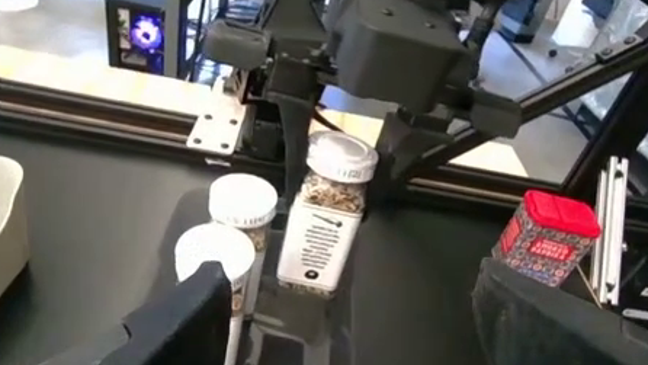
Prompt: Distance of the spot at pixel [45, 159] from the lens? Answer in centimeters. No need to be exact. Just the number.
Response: 47

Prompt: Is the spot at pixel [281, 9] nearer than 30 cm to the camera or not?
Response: no

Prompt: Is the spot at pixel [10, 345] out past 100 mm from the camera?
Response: yes

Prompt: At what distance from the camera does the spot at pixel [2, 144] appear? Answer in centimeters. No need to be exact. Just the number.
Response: 47

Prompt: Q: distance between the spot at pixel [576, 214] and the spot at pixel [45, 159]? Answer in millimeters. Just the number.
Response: 518

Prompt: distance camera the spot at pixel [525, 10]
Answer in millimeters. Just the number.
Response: 3751

